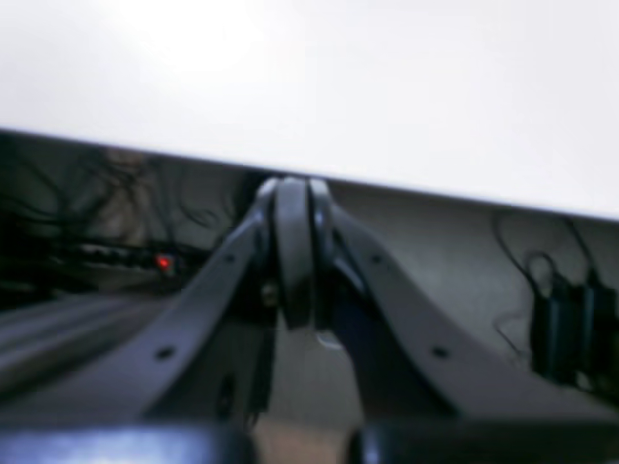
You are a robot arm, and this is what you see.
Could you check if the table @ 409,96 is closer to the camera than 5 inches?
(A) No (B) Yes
A
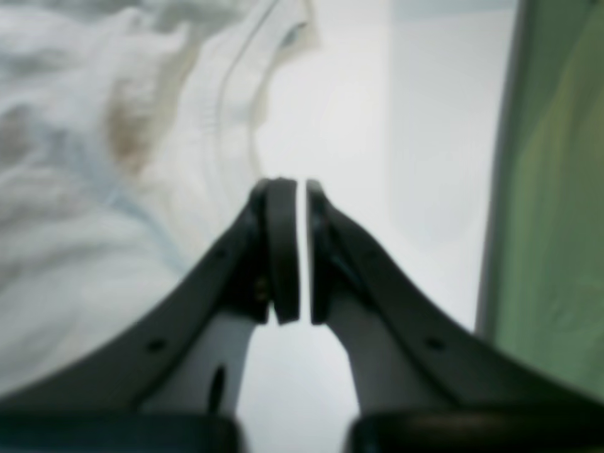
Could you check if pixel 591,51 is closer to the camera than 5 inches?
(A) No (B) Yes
A
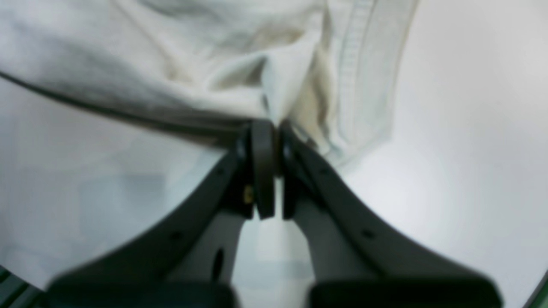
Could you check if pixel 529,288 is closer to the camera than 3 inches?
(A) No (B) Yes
A
